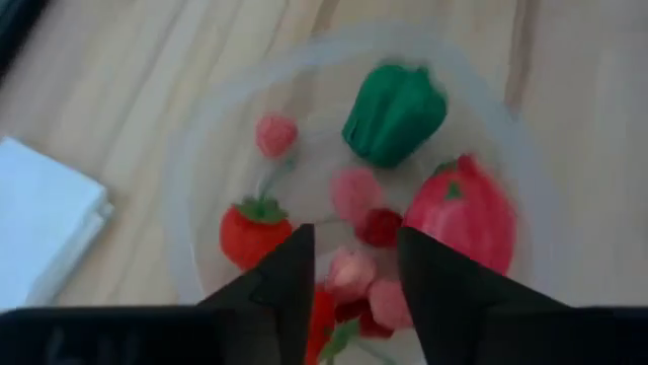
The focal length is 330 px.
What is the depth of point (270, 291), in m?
0.06
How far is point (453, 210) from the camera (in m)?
0.14
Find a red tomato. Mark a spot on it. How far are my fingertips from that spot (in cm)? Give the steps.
Where the fingertips would meet: pixel (356, 243), depth ~ 11.0 cm
Red tomato: pixel (460, 211), depth ~ 13.4 cm
Ahead = object depth - fingertip depth = 13.4 - 11.0 = 2.4 cm
Right of the fingertips ~ 4.5 cm
Down from the fingertips ~ -0.9 cm
Distance = sqrt(ahead**2 + right**2 + down**2) = sqrt(2.4**2 + 4.5**2 + (-0.9)**2) = 5.2 cm
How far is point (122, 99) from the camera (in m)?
0.25
